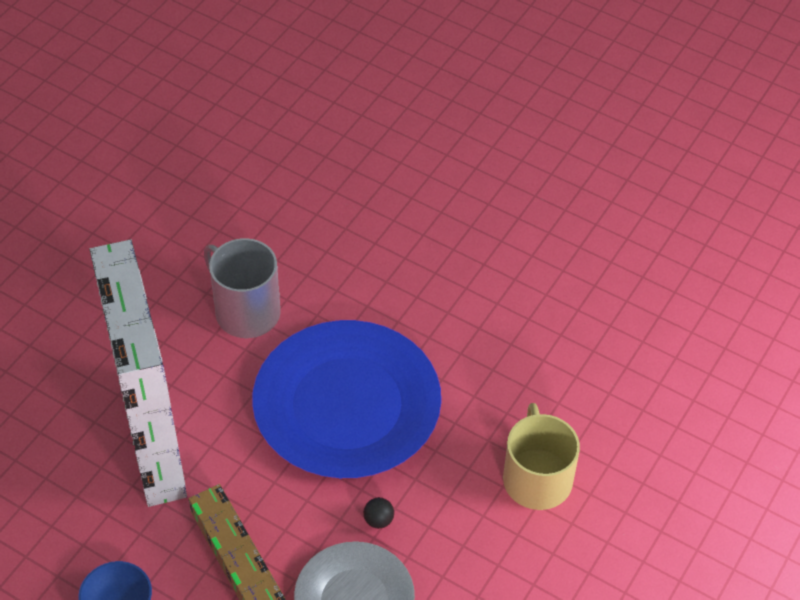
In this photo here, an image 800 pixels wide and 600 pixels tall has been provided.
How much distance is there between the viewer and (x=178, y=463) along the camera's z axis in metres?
1.996

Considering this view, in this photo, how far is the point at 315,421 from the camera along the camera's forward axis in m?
2.134

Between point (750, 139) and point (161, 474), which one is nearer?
point (161, 474)

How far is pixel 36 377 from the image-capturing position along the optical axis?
85.59 inches

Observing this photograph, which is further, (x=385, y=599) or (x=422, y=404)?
(x=422, y=404)

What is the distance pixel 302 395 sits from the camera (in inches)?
84.97

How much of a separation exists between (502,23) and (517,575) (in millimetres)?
992

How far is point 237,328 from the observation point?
220.2cm

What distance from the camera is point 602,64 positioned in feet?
8.361

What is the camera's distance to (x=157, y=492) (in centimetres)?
203.5

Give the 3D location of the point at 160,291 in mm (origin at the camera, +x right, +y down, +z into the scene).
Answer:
(-339, -12, 2265)

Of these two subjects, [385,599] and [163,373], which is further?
[385,599]

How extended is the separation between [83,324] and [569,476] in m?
0.711

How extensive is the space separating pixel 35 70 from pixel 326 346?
2.339 ft

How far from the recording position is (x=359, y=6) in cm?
262.0

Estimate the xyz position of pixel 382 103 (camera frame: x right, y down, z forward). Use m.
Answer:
(-0.027, -0.306, 2.490)

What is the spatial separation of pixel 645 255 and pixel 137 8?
93.1 cm
